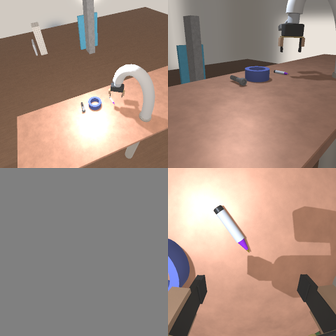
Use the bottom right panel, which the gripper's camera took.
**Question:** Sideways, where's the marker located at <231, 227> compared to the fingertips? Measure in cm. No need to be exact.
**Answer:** Around 3 cm to the left.

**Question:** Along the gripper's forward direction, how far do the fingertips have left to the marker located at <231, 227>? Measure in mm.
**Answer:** About 102 mm.

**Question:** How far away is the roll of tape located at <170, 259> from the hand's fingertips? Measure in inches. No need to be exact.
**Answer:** Estimated at 6 in.

